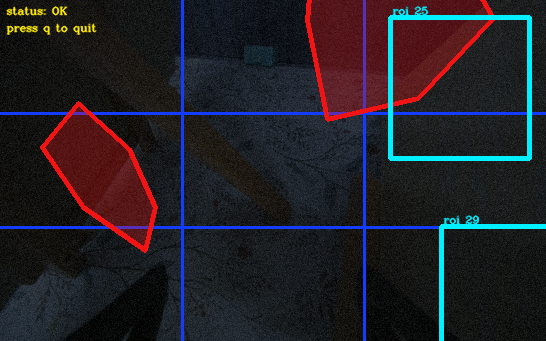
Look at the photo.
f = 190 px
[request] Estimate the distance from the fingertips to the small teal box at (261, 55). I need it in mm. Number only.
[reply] 362
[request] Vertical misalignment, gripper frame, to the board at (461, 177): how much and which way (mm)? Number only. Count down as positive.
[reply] -35
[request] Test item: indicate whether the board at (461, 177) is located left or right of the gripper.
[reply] right
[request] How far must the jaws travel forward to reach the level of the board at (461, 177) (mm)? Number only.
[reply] 33
